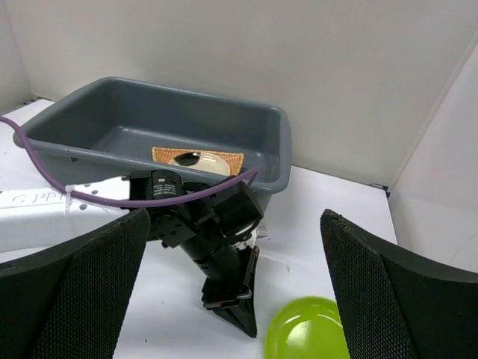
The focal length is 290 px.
Left or right of the claw is the green plate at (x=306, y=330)? Use a full sentence. To center on the green plate, the arm must translate right.
Project the fingertip-to-green plate vector onto the approach axis: how long is it? Use a full sentence. The forward offset of the green plate from the gripper's fingertips along the tool axis is 29 mm.
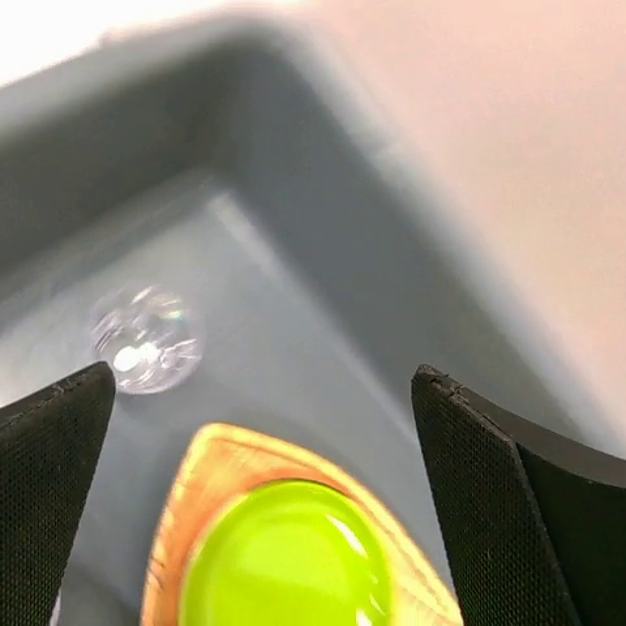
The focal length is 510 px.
Left or right of the claw is the green plate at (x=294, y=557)? Use a full sentence. To center on the green plate, the arm must translate right.
Project the fingertip-to-green plate vector onto the approach axis: how long is it? Use a full sentence. The forward offset of the green plate from the gripper's fingertips along the tool axis is 12 mm.
